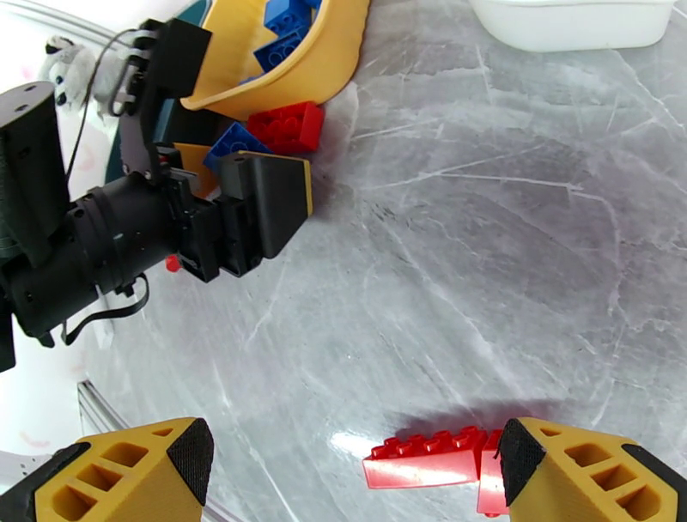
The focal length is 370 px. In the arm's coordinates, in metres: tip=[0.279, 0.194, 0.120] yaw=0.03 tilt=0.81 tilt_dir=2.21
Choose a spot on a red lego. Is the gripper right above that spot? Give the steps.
Red lego: pixel (445, 459)
Going straight down, the gripper lands at: (464, 379)
Error right in the picture: about 0.000 m
Error up in the picture: about -0.036 m
Picture right, in the arm's axes = (cos(yaw), sin(yaw)) = (cos(0.03), sin(0.03)) = (1.000, 0.030)
Picture up, in the arm's axes = (-sin(yaw), cos(yaw)) = (-0.030, 1.000)
Move = error right * picture right + error up * picture up = 0.000 * (1.000, 0.030) + (-0.036) * (-0.030, 1.000) = (0.001, -0.036) m
Target = tip + move = (0.279, 0.194) + (0.001, -0.036) = (0.280, 0.158) m
Length of the move = sqrt(0.001^2 + (-0.036)^2) = 0.036 m
Lined up (within 0.02 m)? 0.036 >= 0.02, so no
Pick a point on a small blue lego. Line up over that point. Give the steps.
Small blue lego: pixel (237, 138)
Going straight down, the gripper lands at: (464, 379)
Error right in the picture: about -0.132 m
Error up in the picture: about 0.157 m
Picture right, in the arm's axes = (cos(yaw), sin(yaw)) = (cos(0.03), sin(0.03)) = (1.000, 0.030)
Picture up, in the arm's axes = (-sin(yaw), cos(yaw)) = (-0.030, 1.000)
Move = error right * picture right + error up * picture up = -0.132 * (1.000, 0.030) + 0.157 * (-0.030, 1.000) = (-0.137, 0.153) m
Target = tip + move = (0.279, 0.194) + (-0.137, 0.153) = (0.142, 0.347) m
Length of the move = sqrt((-0.137)^2 + 0.153^2) = 0.205 m
Lined up before the move (within 0.02 m)? 0.205 >= 0.02, so no
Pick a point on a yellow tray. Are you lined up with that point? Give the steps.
Yellow tray: pixel (320, 66)
Going straight down, the gripper lands at: (464, 379)
Error right in the picture: about -0.064 m
Error up in the picture: about 0.192 m
Picture right, in the arm's axes = (cos(yaw), sin(yaw)) = (cos(0.03), sin(0.03)) = (1.000, 0.030)
Picture up, in the arm's axes = (-sin(yaw), cos(yaw)) = (-0.030, 1.000)
Move = error right * picture right + error up * picture up = -0.064 * (1.000, 0.030) + 0.192 * (-0.030, 1.000) = (-0.070, 0.190) m
Target = tip + move = (0.279, 0.194) + (-0.070, 0.190) = (0.209, 0.384) m
Length of the move = sqrt((-0.070)^2 + 0.190^2) = 0.202 m
Lined up (within 0.02 m)? 0.202 >= 0.02, so no
